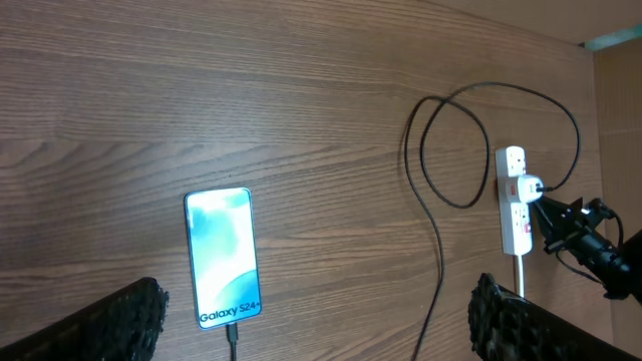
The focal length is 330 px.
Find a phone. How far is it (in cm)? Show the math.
Position in the image: (217, 209)
Opposite edges: (216, 191), (230, 322)
Apparent size = sqrt((230 - 216)**2 + (322 - 191)**2) = 132 px
Real size ~ 15.7 cm
Distance from the camera = focal length * real size / apparent size = 330 * 15.7 / 132 = 39.2 cm
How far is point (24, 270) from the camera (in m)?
0.31
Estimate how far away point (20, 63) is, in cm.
31.4
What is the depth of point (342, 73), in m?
0.48
